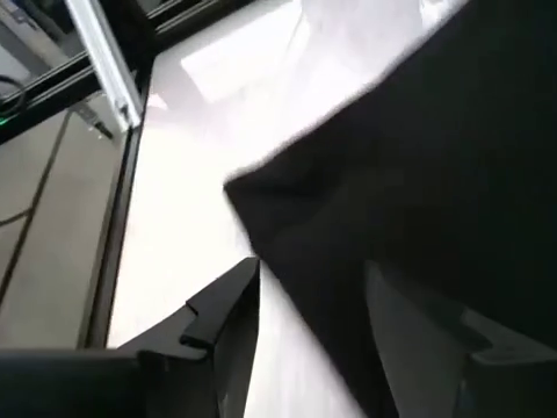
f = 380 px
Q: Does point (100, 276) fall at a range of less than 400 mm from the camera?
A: yes
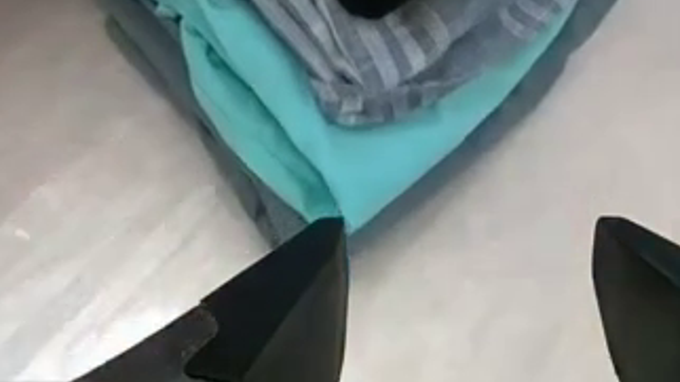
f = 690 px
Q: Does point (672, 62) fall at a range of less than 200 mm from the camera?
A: no
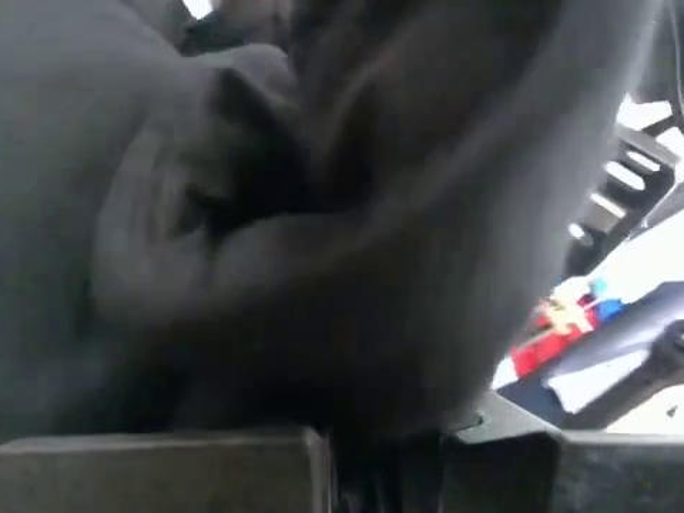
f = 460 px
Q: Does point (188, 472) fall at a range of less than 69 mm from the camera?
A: yes
